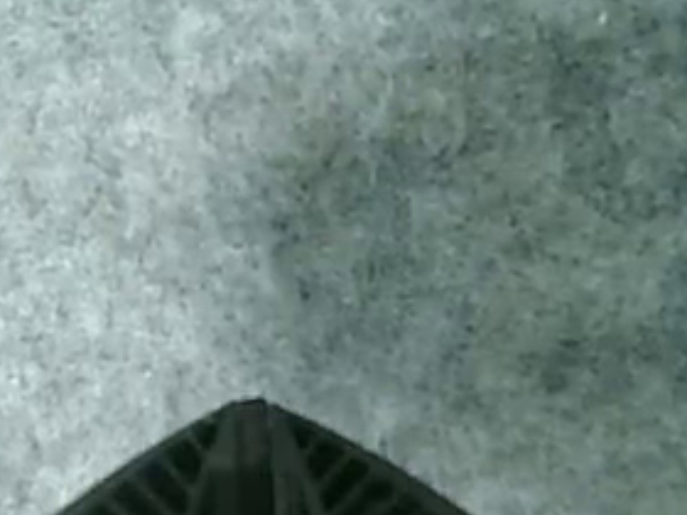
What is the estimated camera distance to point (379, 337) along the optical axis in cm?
14.7

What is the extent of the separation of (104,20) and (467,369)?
0.218ft

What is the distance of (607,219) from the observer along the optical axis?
0.474ft

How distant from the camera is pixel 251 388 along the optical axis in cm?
14.8

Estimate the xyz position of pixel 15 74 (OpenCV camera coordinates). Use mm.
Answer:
(-43, -24, 146)

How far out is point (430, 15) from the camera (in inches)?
5.64

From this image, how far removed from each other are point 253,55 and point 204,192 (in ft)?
0.063

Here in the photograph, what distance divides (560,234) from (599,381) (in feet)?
0.066

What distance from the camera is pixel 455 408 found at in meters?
0.147

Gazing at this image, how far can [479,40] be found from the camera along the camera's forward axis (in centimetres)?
14.3

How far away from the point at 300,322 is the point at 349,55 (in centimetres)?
3.6

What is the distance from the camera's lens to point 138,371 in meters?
0.149

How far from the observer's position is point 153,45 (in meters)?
0.145

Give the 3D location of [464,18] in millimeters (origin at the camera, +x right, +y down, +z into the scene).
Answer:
(16, -31, 143)

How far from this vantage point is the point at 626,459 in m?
0.146

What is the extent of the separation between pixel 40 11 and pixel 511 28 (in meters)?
0.062

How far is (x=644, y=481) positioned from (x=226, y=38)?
0.080 metres

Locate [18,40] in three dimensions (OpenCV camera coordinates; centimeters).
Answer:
(-4.3, -2.9, 14.6)
